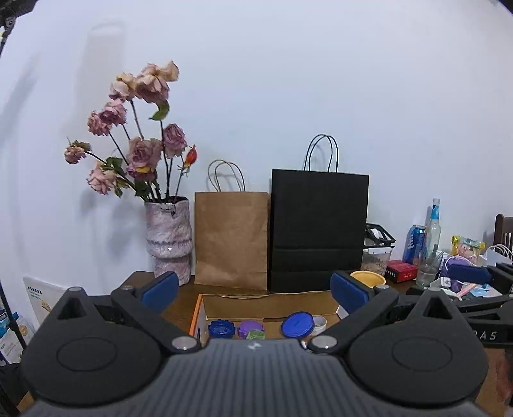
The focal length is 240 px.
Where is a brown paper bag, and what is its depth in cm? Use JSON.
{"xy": [230, 222], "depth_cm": 64.2}
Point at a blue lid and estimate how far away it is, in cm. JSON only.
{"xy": [298, 325], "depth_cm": 43.4}
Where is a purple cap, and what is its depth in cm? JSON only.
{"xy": [248, 325], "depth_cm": 44.8}
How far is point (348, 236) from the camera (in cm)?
59.8
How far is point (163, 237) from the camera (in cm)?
57.9
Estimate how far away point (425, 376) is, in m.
0.04
